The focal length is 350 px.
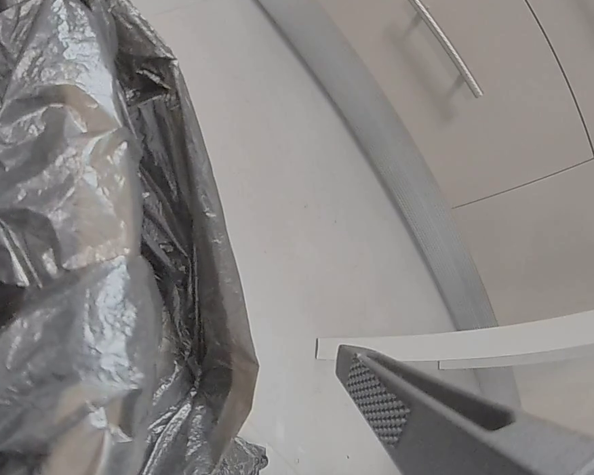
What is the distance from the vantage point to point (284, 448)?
0.395 meters

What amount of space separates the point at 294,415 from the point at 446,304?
0.472 meters

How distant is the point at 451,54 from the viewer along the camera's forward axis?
1.325 feet

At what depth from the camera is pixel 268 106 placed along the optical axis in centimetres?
47.7

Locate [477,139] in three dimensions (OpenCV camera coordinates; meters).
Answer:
(0.258, -0.123, 0.484)

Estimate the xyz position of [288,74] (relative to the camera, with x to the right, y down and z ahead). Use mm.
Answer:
(-2, -253, 530)

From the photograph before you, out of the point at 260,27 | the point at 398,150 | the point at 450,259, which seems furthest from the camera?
the point at 450,259

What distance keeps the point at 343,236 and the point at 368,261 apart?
6.8 cm

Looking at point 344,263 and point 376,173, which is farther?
point 376,173

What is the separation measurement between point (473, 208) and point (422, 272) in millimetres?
193

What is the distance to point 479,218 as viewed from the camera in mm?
559

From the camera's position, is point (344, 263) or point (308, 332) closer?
point (308, 332)

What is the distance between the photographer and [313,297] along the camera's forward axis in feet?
1.525

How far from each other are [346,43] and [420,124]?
0.156m

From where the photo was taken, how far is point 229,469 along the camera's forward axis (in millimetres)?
250

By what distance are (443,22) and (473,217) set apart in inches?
11.42

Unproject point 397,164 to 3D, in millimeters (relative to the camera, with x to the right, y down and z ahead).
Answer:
(176, -118, 616)

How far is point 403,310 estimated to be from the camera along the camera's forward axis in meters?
0.631

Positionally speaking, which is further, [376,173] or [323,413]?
[376,173]

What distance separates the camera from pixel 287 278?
43.7 cm

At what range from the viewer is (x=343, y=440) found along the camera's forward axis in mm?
471

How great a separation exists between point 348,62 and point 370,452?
1.881 ft

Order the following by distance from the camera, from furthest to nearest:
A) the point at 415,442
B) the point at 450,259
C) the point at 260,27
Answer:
the point at 450,259 → the point at 260,27 → the point at 415,442
